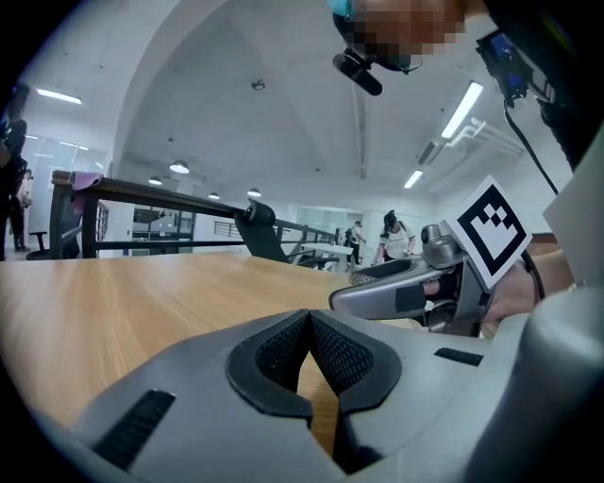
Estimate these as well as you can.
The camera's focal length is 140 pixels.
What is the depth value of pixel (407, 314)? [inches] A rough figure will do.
About 3 in
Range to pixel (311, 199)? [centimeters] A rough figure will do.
About 511 cm
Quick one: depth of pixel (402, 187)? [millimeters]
About 4365 mm
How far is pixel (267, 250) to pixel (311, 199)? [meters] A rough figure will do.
About 4.50 m
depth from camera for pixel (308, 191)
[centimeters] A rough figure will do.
About 510 cm
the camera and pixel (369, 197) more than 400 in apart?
No
